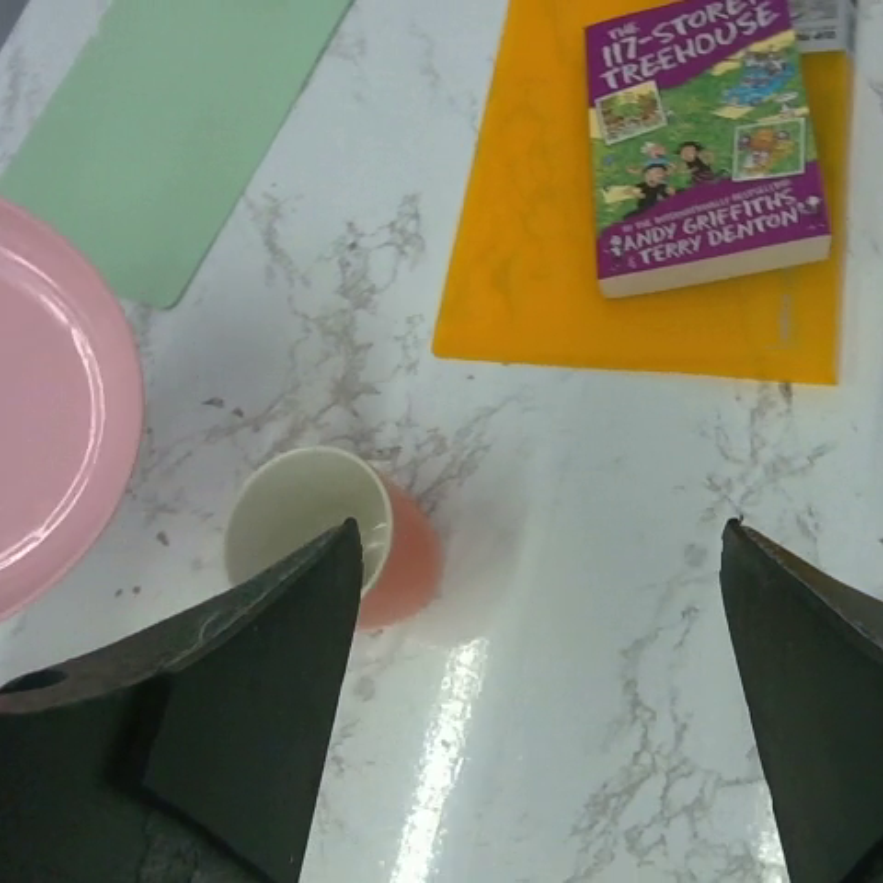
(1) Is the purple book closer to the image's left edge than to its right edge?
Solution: No
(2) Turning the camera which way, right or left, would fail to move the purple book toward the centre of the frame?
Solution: Left
